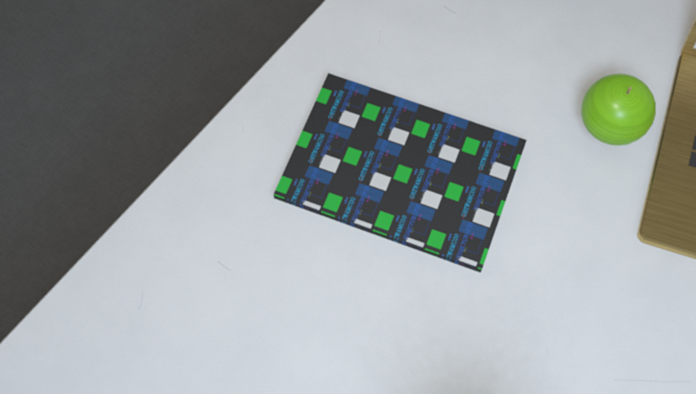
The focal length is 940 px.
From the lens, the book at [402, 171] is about 92.6 cm away.
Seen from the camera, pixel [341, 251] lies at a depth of 90.4 cm.
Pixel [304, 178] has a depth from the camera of 92.3 cm.
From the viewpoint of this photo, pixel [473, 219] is 90.7 cm away.
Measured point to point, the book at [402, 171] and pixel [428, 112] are 7.1 cm apart.
